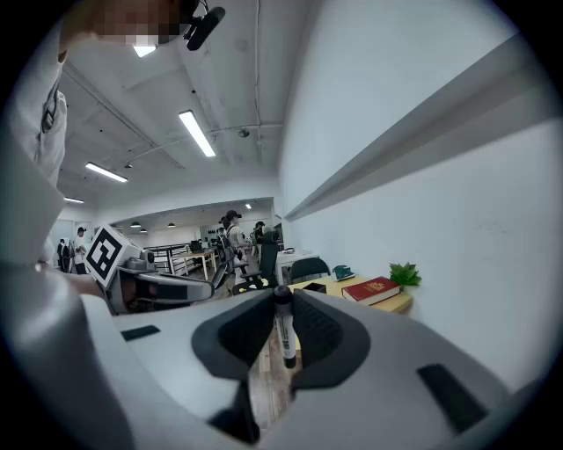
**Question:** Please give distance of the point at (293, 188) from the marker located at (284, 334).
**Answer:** Approximately 210 centimeters.

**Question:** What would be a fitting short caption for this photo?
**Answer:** Gripper holding a marker indoors

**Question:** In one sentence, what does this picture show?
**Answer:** A fisheye view shows a gripper with black fingertips holding a marker near a table with a red book and a green plant on it.

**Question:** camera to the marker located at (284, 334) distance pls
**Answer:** Maybe 11 centimeters.

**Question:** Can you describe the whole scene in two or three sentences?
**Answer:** A wide-angle camera looks along a gripper whose black fingertips hold a pen-like marker, with a black-and-white square tag on another device to the left. Beyond it, a wooden table beside a white wall holds a red book and a small green plant, with dark chairs nearby. In the background, people stand in a large room with tables and bright ceiling lights.

